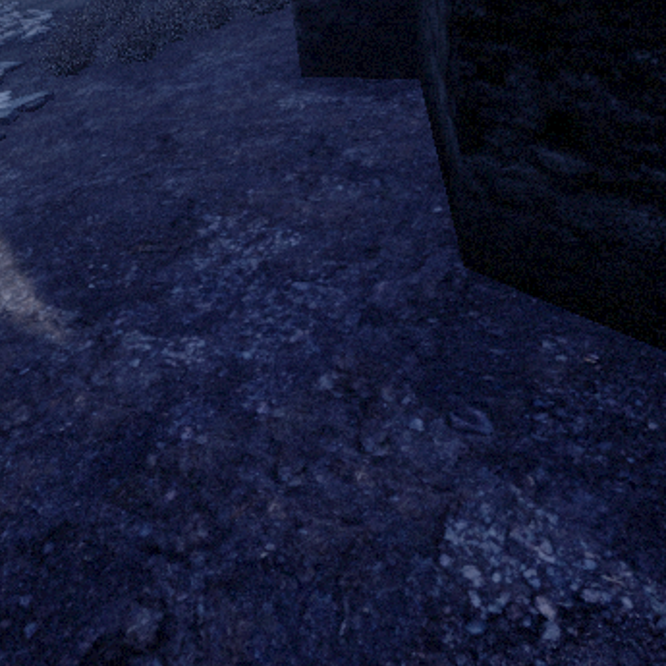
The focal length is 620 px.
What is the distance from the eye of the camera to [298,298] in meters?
3.28

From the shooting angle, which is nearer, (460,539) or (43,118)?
(460,539)

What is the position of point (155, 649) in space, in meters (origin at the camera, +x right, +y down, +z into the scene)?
(-0.57, 0.99, 1.95)

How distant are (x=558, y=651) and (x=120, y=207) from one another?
392 cm

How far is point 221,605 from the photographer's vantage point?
6.69 ft

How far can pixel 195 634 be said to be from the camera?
6.49 ft

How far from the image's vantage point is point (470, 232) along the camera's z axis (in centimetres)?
312

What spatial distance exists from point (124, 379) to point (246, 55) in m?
5.64

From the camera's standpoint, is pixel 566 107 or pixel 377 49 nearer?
pixel 566 107

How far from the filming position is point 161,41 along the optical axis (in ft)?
26.6

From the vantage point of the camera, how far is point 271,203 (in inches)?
164

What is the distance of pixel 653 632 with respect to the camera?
1871mm

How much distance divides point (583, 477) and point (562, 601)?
46 centimetres

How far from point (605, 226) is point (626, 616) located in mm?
1378

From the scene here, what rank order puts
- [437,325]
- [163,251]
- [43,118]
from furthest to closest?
[43,118] > [163,251] > [437,325]

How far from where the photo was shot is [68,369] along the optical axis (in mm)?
3077

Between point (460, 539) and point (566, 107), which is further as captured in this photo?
point (566, 107)

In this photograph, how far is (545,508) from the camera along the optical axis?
2188 mm

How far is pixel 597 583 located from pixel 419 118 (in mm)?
3774

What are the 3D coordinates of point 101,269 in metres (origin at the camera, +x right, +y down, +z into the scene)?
(-1.51, -0.42, 3.82)

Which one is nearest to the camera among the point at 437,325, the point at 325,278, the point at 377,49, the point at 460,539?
the point at 460,539

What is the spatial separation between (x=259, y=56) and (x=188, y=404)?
18.5 ft

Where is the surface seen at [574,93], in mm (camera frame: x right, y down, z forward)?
(855, -871, 2315)
